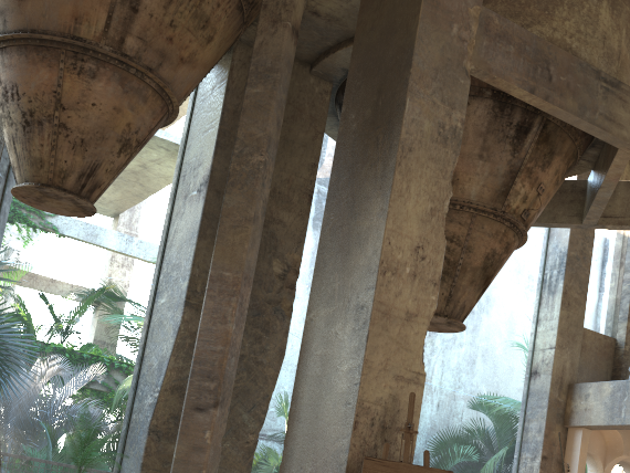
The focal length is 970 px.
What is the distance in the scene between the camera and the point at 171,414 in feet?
35.2

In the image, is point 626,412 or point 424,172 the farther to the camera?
point 626,412

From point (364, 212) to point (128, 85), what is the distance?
2722mm

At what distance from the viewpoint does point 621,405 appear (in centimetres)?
1462

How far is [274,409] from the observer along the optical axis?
1890 inches

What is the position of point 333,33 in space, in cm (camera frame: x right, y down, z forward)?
(21, -226, 1139)

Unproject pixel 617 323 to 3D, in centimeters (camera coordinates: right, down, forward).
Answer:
(524, 150, 1671)

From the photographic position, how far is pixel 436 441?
56.7 metres

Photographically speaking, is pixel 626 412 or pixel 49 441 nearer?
pixel 626 412

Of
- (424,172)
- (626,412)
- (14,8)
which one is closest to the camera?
(424,172)

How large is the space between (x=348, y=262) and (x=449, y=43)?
81.9 inches

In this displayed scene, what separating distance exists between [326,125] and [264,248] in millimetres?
2754

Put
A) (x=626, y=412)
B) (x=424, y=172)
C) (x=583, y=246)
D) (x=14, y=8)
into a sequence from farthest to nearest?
(x=583, y=246) > (x=626, y=412) > (x=14, y=8) > (x=424, y=172)

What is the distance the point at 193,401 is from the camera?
8504 mm

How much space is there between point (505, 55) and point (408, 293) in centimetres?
340

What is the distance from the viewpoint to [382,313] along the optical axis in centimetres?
779

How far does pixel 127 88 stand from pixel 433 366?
1963 inches

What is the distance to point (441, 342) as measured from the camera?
191ft

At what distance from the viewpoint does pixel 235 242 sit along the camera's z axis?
29.3 feet

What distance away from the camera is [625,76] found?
11.4 metres

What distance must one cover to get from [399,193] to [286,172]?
12.5ft

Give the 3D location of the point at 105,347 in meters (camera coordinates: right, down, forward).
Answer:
(-10.60, 5.63, 49.08)

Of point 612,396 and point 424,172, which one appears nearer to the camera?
point 424,172
